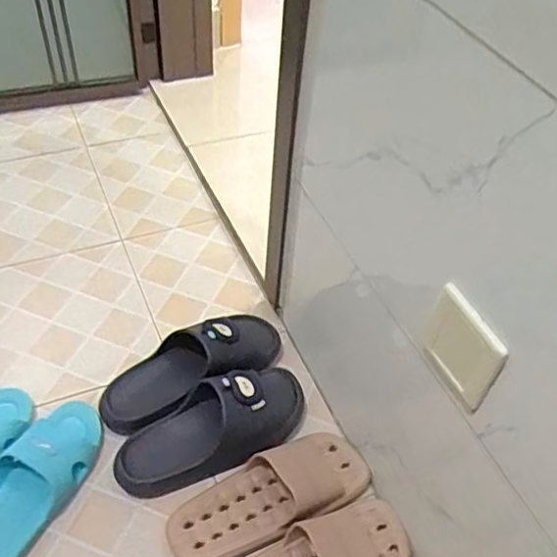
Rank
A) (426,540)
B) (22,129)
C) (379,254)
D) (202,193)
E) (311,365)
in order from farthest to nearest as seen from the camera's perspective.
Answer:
(22,129) > (202,193) > (311,365) > (379,254) > (426,540)

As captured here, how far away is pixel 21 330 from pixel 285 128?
0.548m

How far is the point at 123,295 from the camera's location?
1.058m

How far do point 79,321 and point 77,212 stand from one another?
0.955ft

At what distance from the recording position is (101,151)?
1.349 m

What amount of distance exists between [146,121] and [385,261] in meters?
0.725

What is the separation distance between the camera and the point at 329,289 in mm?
998

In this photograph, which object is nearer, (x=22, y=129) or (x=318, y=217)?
(x=318, y=217)

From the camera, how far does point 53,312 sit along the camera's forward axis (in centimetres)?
102.2

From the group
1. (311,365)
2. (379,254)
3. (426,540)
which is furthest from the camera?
(311,365)

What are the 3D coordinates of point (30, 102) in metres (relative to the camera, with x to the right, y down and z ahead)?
(-0.574, -0.407, 1.460)

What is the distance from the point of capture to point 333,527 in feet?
2.547

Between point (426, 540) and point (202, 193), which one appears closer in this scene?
point (426, 540)

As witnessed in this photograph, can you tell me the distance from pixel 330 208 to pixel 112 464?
1.536 ft

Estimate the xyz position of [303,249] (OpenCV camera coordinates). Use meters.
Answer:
(0.038, -0.043, 0.938)

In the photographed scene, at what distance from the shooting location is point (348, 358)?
1.072 meters

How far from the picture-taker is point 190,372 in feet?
2.920

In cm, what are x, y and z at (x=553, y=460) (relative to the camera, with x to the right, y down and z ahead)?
(40.7, 26.9, 90.1)

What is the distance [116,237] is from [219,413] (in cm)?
47.2

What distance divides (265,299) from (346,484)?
0.356 metres

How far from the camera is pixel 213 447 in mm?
814

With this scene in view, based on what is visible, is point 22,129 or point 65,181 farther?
point 22,129

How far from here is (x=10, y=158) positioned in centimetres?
133.3
